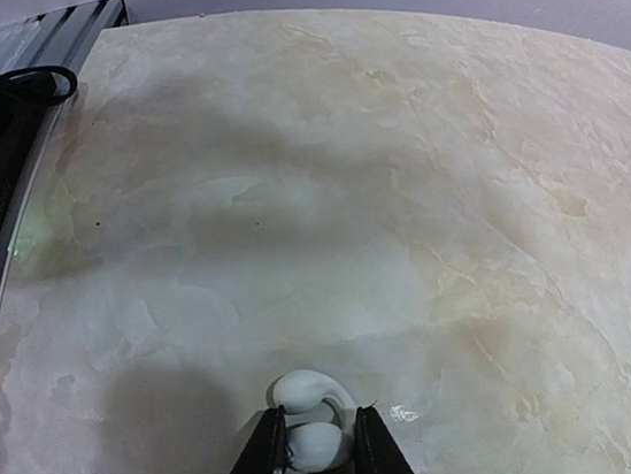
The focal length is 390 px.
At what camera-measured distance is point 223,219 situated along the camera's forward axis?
0.135 metres

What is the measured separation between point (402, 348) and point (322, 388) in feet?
0.092

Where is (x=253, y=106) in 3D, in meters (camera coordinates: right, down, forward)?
(-0.028, -0.059, 0.170)

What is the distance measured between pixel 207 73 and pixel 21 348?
0.153 meters

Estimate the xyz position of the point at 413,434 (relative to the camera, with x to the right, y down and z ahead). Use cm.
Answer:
(2.8, 5.6, 10.0)

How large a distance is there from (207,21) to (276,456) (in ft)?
0.788

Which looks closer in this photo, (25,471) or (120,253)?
(25,471)

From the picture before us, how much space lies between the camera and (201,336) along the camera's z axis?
0.112 meters

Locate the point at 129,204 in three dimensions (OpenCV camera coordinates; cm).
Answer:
(-7.0, -1.2, 13.6)

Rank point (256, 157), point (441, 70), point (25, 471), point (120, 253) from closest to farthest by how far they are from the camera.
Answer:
point (25, 471) < point (120, 253) < point (256, 157) < point (441, 70)

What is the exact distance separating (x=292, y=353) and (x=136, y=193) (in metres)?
0.085

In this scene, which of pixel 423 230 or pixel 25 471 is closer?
pixel 25 471

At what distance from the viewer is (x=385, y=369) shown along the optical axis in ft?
0.362

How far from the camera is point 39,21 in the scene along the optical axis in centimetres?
23.0

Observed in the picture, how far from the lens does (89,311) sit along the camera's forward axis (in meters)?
0.112

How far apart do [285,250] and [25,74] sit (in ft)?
0.602

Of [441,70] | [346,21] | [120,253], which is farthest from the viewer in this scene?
[346,21]

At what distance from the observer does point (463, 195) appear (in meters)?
0.149

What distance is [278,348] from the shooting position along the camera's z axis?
0.368 ft

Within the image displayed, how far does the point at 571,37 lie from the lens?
0.862 feet

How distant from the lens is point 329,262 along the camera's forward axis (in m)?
0.129

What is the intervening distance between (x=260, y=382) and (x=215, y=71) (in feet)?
0.500
